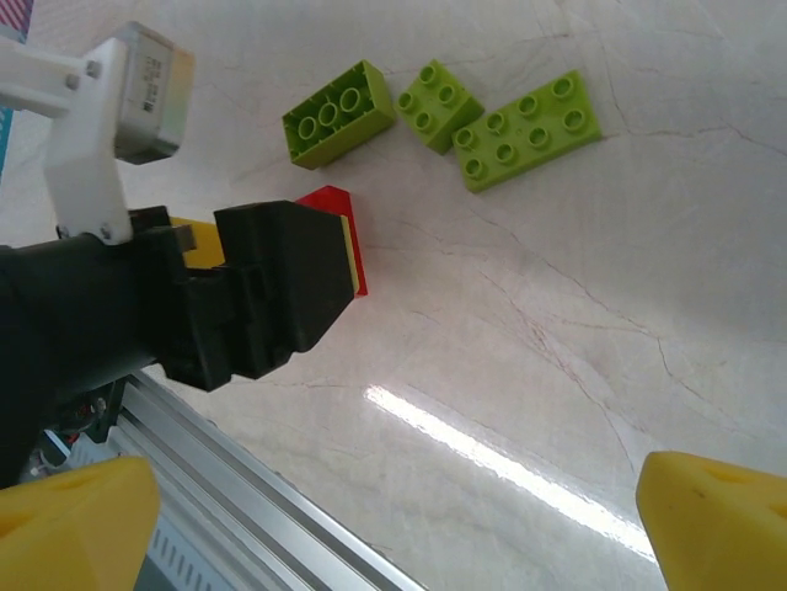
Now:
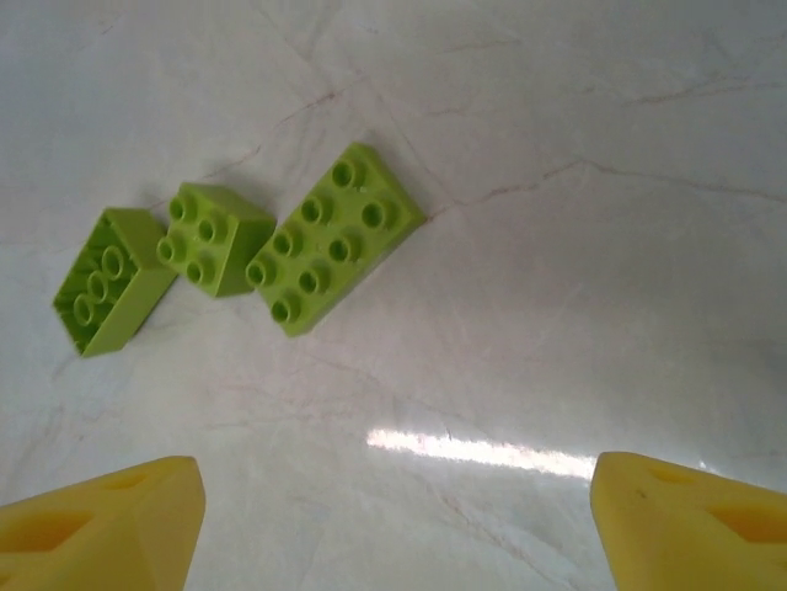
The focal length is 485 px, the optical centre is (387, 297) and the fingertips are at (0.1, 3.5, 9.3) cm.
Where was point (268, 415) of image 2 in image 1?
[418, 246]
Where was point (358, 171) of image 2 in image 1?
[573, 88]
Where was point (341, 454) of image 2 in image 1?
[465, 285]
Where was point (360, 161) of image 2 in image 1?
[577, 82]
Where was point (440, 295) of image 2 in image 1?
[591, 191]
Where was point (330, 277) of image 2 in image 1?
[519, 155]
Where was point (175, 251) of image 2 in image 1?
[412, 102]
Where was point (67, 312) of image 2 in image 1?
[291, 126]
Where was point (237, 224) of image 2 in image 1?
[467, 98]
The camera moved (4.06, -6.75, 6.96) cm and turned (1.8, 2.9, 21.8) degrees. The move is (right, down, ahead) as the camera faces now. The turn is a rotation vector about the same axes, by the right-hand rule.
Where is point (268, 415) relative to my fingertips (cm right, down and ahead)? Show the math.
In image 1: (418, 246)
Lens distortion: small
Without the rotation = (418, 246) rotated by (-1.8, -2.9, -21.8) degrees = (376, 258)
Shift in y = 258 - 415 = -157 px
Pixels from centre = 258 - 297 = -39 px
Depth = (focal length * move down - pixels from centre * move ahead) / shift = (485 * (-6.75) - (-39) * 6.96) / (-157) = (-3273.75 - (-271.44)) / (-157) = -3002.31 / (-157) = 19.1 cm
Right of the camera = (x - centre x) * depth / focal length = (268 - 387) * 19.1 / 485 = -4.7 cm
Down from the camera = (y - centre y) * depth / focal length = (415 - 297) * 19.1 / 485 = 4.6 cm
From the fingertips = (right, down, depth) - fingertips = (-4.7, 4.6, 19.1) - (0.1, 3.5, 9.3) = (-4.8, 1.1, 9.8) cm
Would the fingertips close on that exact spot? no
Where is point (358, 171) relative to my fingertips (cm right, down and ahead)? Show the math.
In image 1: (573, 88)
Lens distortion: small
Without the rotation = (573, 88) rotated by (-1.8, -2.9, -21.8) degrees = (459, 60)
Shift in y = 60 - 171 = -111 px
Pixels from centre = 60 - 297 = -237 px
Depth = (focal length * move down - pixels from centre * move ahead) / shift = (485 * (-6.75) - (-237) * 6.96) / (-111) = (-3273.75 - (-1649.52)) / (-111) = -1624.23 / (-111) = 14.6 cm
Right of the camera = (x - centre x) * depth / focal length = (358 - 387) * 14.6 / 485 = -0.9 cm
Down from the camera = (y - centre y) * depth / focal length = (171 - 297) * 14.6 / 485 = -3.8 cm
From the fingertips = (right, down, depth) - fingertips = (-0.9, -3.8, 14.6) - (0.1, 3.5, 9.3) = (-1.0, -7.3, 5.3) cm
Would the fingertips close on that exact spot? no
